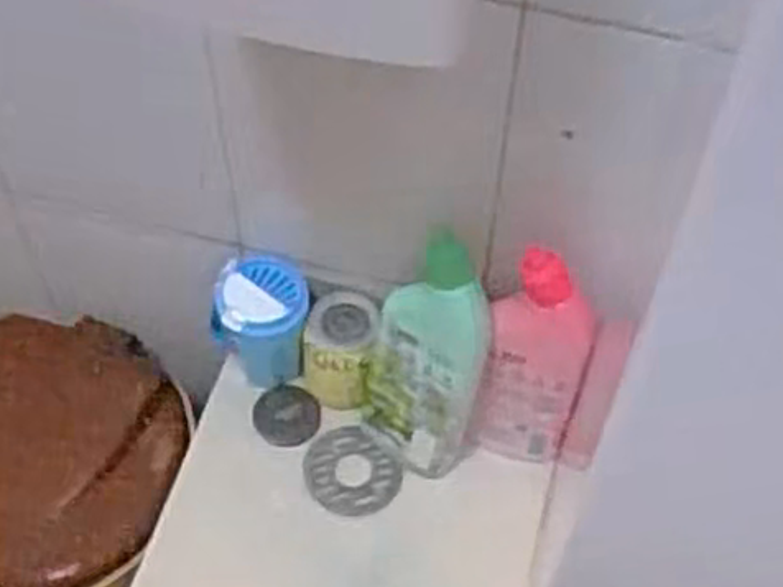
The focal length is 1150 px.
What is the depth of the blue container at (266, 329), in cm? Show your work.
Endpoints: (262, 253), (263, 389)
True size ≈ 11.2 cm
Apparent size = √((263 - 262)² + (389 - 253)²) = 136 px
Depth = focal length · true size / apparent size = 1150 · 11.2 / 136 = 94.7 cm
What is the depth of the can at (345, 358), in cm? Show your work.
Endpoints: (349, 289), (328, 410)
True size ≈ 10.0 cm
Apparent size = √((349 - 328)² + (410 - 289)²) = 123 px
Depth = focal length · true size / apparent size = 1150 · 10.0 / 123 = 93.5 cm
